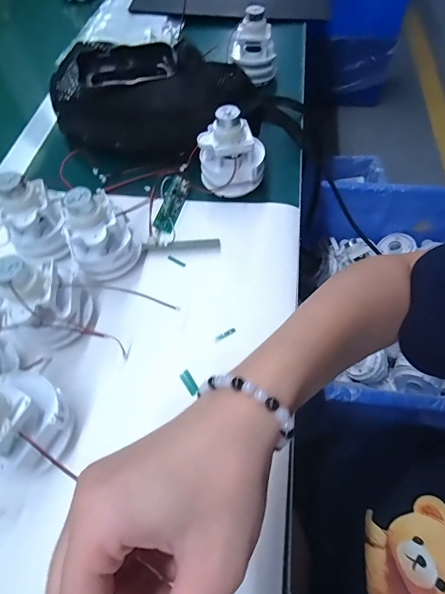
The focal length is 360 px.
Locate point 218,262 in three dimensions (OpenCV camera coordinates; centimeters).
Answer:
(-0.4, -3.5, 36.4)

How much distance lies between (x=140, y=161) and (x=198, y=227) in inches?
5.04

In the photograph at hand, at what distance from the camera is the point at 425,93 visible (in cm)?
173.6

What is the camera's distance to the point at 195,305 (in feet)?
1.108

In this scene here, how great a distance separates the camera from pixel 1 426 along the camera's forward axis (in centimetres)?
22.7

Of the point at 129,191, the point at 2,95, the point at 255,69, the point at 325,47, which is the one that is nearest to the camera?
the point at 129,191

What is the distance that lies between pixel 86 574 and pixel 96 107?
0.431 meters

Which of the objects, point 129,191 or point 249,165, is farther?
point 129,191

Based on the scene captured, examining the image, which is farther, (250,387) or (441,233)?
(441,233)

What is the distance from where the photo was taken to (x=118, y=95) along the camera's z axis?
15.48 inches

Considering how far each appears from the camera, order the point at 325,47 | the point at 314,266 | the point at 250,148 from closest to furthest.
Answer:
the point at 250,148
the point at 314,266
the point at 325,47

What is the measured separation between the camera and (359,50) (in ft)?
5.002

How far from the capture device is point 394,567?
0.280 m

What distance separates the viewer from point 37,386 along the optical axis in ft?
0.871

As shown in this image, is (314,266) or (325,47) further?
(325,47)

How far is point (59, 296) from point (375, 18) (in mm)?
1762

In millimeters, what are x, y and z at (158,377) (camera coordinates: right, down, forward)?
(-55, 69, 305)

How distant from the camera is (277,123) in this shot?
0.430m

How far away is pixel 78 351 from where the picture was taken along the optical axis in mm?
324

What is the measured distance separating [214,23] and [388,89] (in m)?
1.452

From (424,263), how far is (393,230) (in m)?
0.537

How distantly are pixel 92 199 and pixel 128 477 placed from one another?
0.248 metres

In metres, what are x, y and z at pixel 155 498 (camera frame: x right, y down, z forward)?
(-0.022, 0.067, 0.119)
